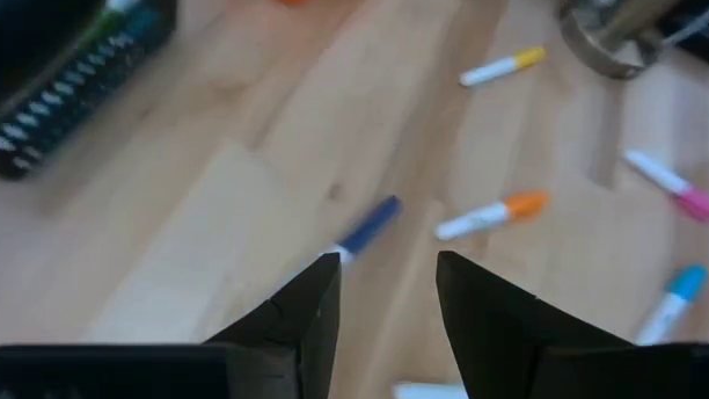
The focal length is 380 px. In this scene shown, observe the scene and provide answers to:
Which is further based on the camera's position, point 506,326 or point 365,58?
point 365,58

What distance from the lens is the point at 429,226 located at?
0.23 m

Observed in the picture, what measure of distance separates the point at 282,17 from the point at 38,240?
0.659 feet

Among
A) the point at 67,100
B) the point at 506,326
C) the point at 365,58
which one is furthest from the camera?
the point at 365,58

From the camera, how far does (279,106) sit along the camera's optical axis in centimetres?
24.1

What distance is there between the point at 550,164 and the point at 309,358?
268mm

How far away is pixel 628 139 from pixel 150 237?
0.36 m

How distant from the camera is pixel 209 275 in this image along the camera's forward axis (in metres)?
0.19

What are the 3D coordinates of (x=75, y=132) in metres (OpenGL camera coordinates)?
(-0.152, 0.036, -0.205)

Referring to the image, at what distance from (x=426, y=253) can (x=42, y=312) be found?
0.20 meters

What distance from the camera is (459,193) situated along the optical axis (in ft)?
0.82

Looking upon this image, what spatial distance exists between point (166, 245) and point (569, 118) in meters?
0.30

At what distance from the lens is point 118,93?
0.22 m

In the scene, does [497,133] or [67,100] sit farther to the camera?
[497,133]

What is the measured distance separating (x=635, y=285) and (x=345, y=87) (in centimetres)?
24.3

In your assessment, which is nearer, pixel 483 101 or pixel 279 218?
pixel 279 218

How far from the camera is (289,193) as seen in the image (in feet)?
0.72

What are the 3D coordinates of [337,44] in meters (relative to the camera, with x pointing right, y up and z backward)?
(-0.012, 0.112, -0.272)

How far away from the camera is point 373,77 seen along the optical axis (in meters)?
0.27

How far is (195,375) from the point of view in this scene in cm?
3.6

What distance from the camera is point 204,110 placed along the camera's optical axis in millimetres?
228

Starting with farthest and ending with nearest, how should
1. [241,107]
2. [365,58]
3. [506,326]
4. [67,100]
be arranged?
1. [365,58]
2. [241,107]
3. [67,100]
4. [506,326]

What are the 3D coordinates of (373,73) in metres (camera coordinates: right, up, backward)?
(0.014, 0.090, -0.270)
